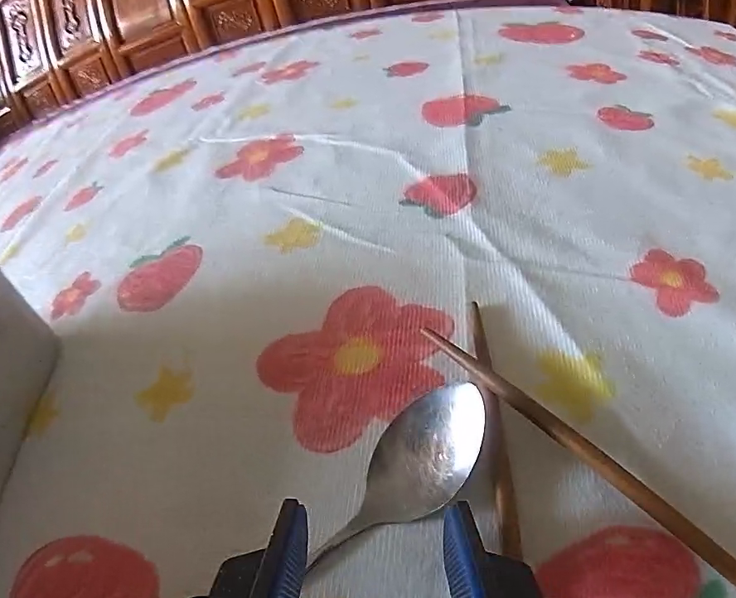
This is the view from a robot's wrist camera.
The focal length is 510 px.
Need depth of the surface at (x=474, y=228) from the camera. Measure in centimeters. 21.2 cm.
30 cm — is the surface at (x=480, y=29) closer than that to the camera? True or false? False.
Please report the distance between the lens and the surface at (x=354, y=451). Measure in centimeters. 14.9 cm.
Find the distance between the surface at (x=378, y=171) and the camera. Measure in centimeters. 26.2 cm.
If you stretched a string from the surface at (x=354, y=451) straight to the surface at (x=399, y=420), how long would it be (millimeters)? 18 mm.
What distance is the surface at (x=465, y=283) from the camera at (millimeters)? 189 mm.
